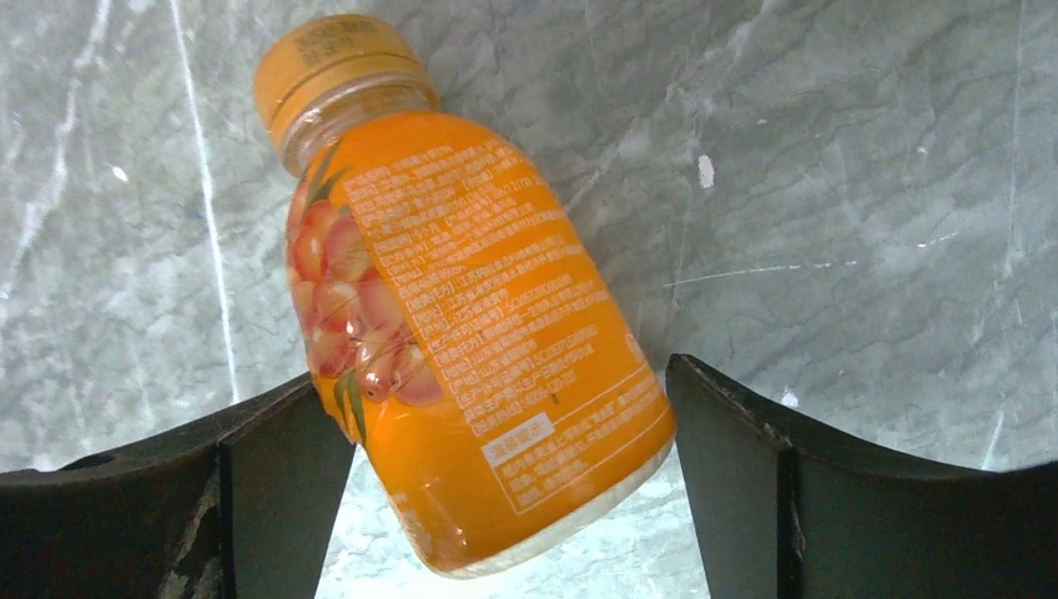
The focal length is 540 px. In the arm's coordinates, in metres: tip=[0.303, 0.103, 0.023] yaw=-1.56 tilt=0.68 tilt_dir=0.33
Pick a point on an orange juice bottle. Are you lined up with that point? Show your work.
Orange juice bottle: pixel (487, 381)
Spot straight below the gripper: (518, 365)
Offset right in the image ≈ 0.009 m (as if seen from straight overhead; perspective puts the point's pixel left of the landing spot)
Offset up in the image ≈ 0.017 m (as if seen from straight overhead; perspective puts the point's pixel below the landing spot)
Image right, in the arm's axes = (cos(yaw), sin(yaw)) = (cos(-1.56), sin(-1.56)) = (0.011, -1.000)
Image up, in the arm's axes = (-sin(yaw), cos(yaw)) = (1.000, 0.011)
Move = offset right × image right + offset up × image up = 0.009 × (0.011, -1.000) + 0.017 × (1.000, 0.011) = (0.017, -0.009) m
Goal = tip + move = (0.303, 0.103) + (0.017, -0.009) = (0.320, 0.094) m
Length of the move = √(0.017² + (-0.009)²) = 0.019 m
Lined up (within 0.02 m)? 0.019 < 0.02, so yes
